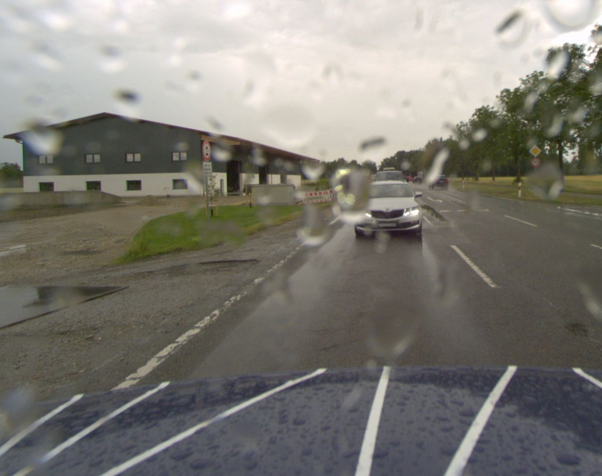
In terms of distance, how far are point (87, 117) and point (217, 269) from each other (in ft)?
168

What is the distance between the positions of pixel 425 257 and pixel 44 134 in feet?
192

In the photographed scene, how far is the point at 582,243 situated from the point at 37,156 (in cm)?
6112

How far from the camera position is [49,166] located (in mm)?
53897

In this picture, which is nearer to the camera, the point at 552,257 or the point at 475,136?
the point at 552,257

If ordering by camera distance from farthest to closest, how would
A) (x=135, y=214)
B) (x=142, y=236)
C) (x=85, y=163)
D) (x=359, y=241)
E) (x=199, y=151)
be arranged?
(x=85, y=163), (x=199, y=151), (x=135, y=214), (x=142, y=236), (x=359, y=241)

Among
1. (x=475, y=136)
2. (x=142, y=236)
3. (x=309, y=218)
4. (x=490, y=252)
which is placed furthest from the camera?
(x=475, y=136)

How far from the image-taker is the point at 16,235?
19907mm

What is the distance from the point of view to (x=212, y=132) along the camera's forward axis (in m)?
47.4

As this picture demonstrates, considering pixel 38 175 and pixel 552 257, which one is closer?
pixel 552 257

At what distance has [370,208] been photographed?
30.6ft

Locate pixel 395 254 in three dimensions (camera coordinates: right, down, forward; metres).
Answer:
(2.02, 0.37, 7.67)

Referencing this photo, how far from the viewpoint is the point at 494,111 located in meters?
39.7

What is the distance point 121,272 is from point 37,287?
4.46 ft

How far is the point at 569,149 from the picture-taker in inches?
1181

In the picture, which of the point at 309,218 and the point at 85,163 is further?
the point at 85,163

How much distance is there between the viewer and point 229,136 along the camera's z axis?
4707cm

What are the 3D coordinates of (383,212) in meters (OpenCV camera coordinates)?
(2.06, -0.60, 8.93)

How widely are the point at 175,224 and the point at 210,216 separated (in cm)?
308

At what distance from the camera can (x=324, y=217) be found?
55.1 feet

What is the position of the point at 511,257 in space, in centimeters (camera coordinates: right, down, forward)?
(406, 43, 655)

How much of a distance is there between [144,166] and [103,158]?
5149 millimetres

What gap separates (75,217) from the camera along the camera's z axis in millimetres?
27790
